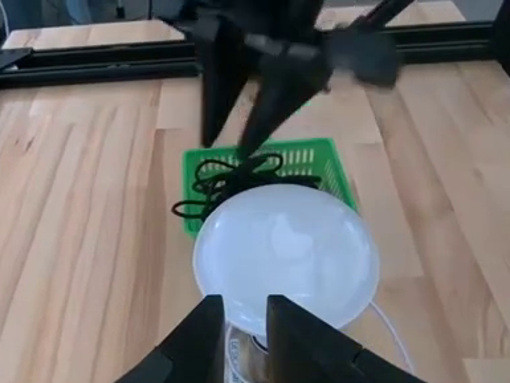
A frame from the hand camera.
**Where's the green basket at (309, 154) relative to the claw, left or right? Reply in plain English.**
To reach the green basket at (309, 154), the hand has to go right.

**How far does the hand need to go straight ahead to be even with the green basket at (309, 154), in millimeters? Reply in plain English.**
Projected onto the approach axis, the distance from the fingertips to the green basket at (309, 154) comes to 355 mm.

